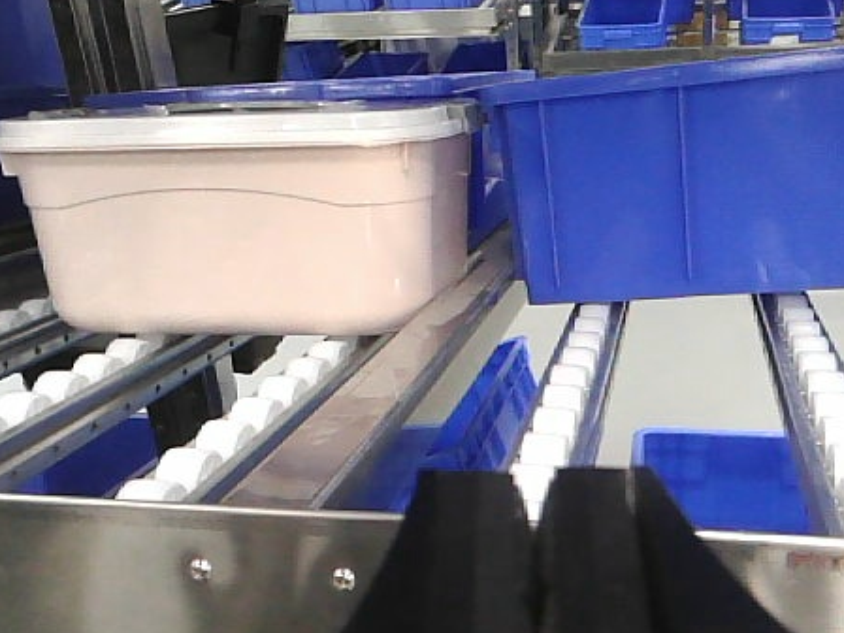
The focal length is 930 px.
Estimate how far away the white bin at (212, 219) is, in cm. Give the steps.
True span ≈ 29.5 cm
Edges: (32, 219), (468, 219)
Span in the image = 468 − 32 = 436 px
Distance from the camera = focal length × true span / span in the image = 930 × 29.5 / 436 = 62.9 cm
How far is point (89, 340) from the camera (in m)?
0.776
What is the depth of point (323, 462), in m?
0.393
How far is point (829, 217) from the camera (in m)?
0.655
